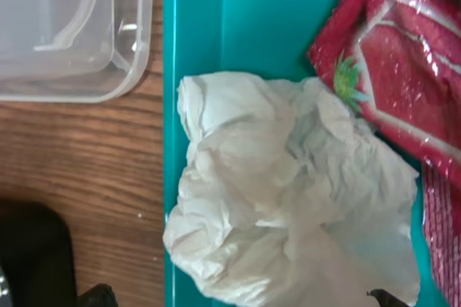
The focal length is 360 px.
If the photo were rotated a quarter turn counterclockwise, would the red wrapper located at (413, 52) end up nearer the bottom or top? Top
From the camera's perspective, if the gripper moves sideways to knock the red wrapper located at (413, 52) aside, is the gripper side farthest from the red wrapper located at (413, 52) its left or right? Left
